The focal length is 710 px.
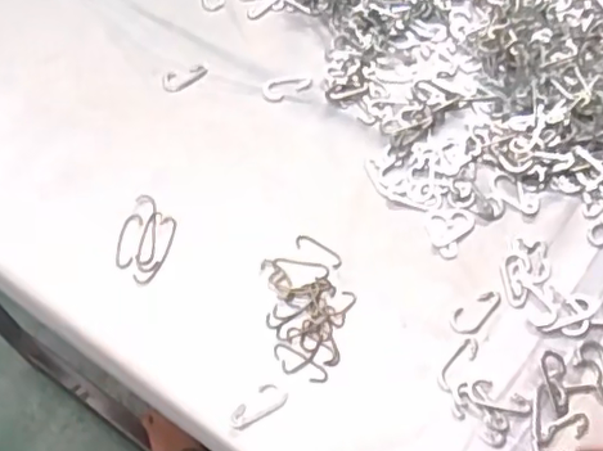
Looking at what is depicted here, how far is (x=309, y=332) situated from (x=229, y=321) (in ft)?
0.165

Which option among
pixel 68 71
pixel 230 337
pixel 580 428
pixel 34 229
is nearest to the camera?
pixel 580 428

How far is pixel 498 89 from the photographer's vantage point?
528 millimetres

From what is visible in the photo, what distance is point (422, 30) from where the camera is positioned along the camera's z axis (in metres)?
0.568

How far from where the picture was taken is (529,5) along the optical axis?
1.844 ft

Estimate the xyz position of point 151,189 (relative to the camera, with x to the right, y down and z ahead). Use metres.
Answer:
(-0.105, -0.025, 0.498)

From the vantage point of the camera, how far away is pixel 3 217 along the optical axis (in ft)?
1.608

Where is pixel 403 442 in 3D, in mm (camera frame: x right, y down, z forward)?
(57, 121, 398)

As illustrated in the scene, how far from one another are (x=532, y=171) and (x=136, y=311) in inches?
10.91

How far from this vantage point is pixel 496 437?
395mm

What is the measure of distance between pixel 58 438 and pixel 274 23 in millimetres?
935

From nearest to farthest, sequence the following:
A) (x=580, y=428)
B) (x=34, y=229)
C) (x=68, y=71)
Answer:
(x=580, y=428)
(x=34, y=229)
(x=68, y=71)

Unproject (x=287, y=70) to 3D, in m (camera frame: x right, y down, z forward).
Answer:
(-0.011, -0.120, 0.549)

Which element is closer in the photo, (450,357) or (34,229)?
(450,357)

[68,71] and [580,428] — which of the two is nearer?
[580,428]

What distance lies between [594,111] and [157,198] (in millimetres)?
310

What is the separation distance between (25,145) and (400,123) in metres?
0.279

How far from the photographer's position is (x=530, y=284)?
0.442 metres

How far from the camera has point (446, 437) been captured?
39.7 centimetres

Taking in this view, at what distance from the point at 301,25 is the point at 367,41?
0.059m

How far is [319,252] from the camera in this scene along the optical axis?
18.29 inches

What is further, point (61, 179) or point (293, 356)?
point (61, 179)

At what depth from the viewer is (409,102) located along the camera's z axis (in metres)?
0.527
